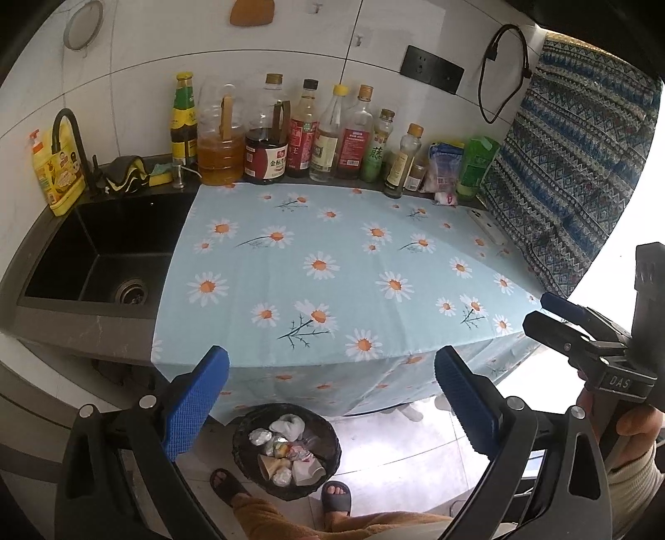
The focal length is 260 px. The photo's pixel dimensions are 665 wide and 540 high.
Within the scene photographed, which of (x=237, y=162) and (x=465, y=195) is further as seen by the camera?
(x=465, y=195)

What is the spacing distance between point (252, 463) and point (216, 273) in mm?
471

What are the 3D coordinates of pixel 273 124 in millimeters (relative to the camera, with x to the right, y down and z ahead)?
(-127, -324, 465)

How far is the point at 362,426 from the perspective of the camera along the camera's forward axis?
1.04 meters

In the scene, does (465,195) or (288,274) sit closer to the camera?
(288,274)

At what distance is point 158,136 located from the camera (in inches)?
18.71

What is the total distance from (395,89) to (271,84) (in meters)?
0.31

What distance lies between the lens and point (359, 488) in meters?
0.85

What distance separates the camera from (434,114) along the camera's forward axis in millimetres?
557

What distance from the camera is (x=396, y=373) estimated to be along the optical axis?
0.42 m

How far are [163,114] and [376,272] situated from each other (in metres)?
0.64

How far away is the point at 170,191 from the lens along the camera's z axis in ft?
1.58

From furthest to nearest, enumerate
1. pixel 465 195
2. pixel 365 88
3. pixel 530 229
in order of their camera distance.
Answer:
pixel 465 195
pixel 530 229
pixel 365 88

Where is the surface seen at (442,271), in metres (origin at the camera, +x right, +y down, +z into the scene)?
(0.217, -0.013, 0.484)

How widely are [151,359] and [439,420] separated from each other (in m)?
1.32

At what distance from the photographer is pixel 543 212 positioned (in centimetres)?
51.5

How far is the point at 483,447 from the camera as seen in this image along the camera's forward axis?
2.42 inches

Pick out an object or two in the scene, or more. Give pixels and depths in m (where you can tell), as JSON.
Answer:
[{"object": "daisy tablecloth", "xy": [333, 266], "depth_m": 0.432}, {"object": "black trash bin", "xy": [243, 432], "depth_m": 0.504}, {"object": "black sink", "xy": [104, 249]}, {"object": "patterned curtain", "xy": [582, 166]}]
